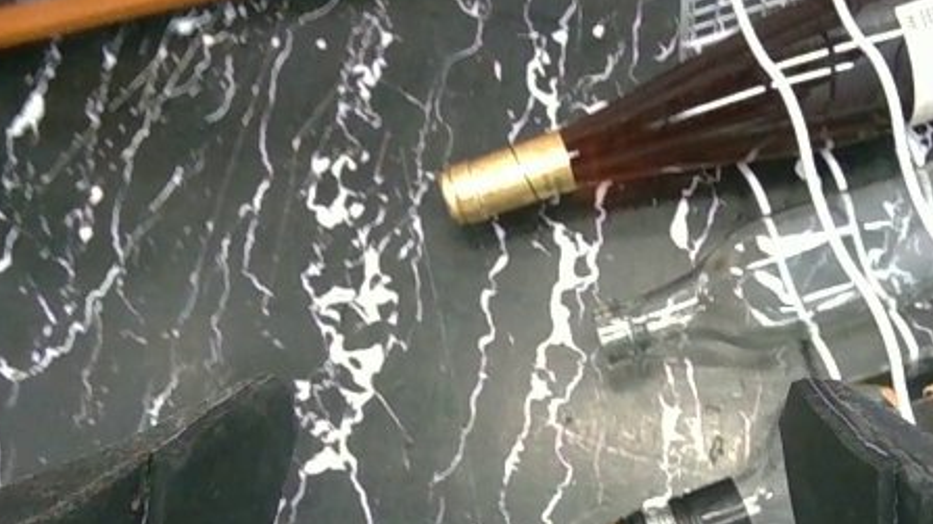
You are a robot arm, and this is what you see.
> Does the TCP fall short of the gold foil cap seen at (520, 176) after 300 mm along its heading?
1) No
2) Yes
1
> Say whether the arm needs to shift left or right to align with the gold foil cap seen at (520, 176).
1) left
2) right
1
